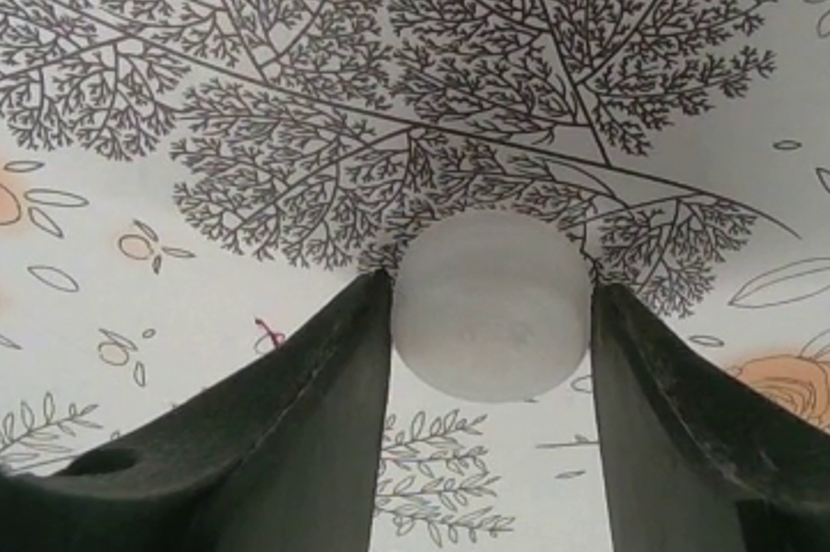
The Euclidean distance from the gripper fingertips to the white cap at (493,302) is 0.4 in.
